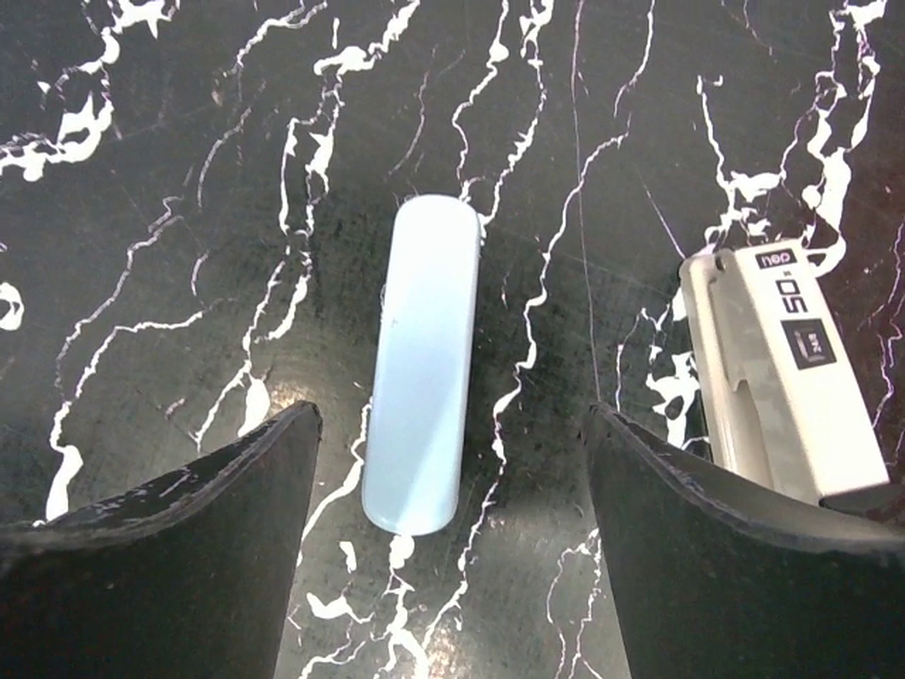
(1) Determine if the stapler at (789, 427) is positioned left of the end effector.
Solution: nope
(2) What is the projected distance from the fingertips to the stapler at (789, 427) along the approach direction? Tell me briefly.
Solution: About 0.008 meters, forward only.
